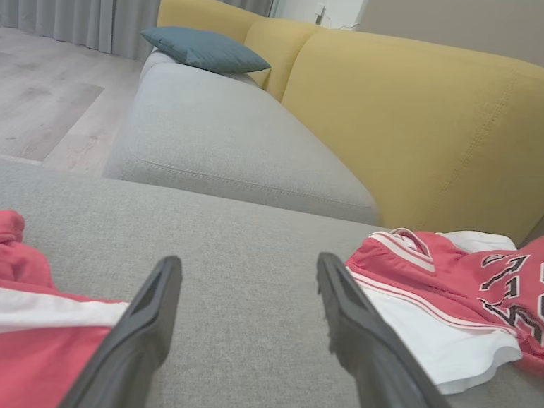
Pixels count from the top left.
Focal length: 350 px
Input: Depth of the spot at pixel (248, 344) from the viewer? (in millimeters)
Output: The camera is 235 mm from the spot at pixel (248, 344).
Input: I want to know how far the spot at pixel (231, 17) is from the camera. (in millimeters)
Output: 2574 mm, roughly.
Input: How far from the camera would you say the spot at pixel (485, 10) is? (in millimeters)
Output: It's about 1080 mm away.
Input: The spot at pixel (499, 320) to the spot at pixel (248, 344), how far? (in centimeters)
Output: The distance is about 25.0 cm.
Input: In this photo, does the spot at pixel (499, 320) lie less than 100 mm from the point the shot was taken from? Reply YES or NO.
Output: NO
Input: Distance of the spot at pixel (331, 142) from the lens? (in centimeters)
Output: Looks like 110.3 cm.
